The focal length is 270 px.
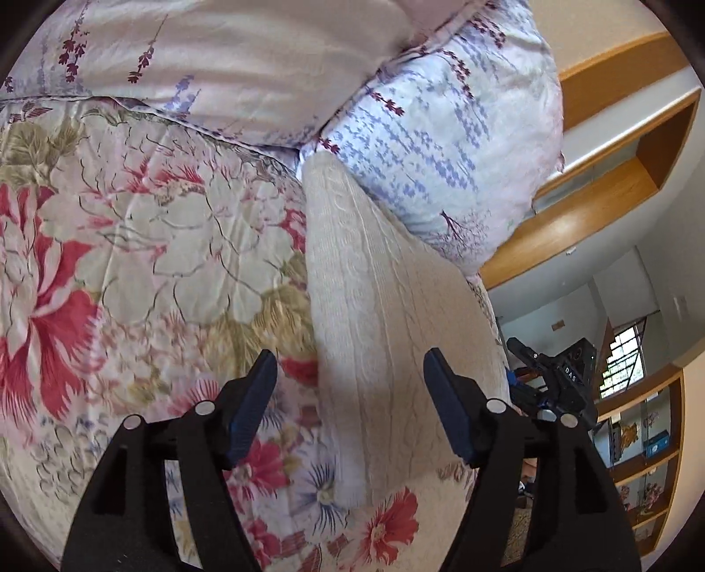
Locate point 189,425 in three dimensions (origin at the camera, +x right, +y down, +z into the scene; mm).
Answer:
(-48, 41, 62)

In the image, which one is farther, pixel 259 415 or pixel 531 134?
pixel 531 134

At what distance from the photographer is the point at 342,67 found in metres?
0.162

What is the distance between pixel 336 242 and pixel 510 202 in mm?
312

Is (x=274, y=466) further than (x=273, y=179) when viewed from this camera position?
No

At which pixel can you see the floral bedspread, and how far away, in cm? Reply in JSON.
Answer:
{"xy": [132, 264], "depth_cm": 9.5}

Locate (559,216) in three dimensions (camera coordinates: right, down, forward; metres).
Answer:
(1.279, -0.439, 1.257)

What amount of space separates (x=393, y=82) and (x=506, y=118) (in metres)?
0.159

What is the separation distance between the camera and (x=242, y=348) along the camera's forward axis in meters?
0.127

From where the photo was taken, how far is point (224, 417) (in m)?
0.069

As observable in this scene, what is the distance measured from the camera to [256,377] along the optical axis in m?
0.092

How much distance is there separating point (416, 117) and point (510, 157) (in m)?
0.163

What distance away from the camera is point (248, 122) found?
164 millimetres

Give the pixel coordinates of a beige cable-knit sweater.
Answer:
(379, 317)

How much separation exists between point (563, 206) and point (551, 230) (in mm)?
188

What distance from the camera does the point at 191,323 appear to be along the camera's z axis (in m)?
0.109

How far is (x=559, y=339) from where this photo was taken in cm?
410.4

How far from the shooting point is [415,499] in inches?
6.23

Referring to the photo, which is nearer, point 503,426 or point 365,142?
point 503,426
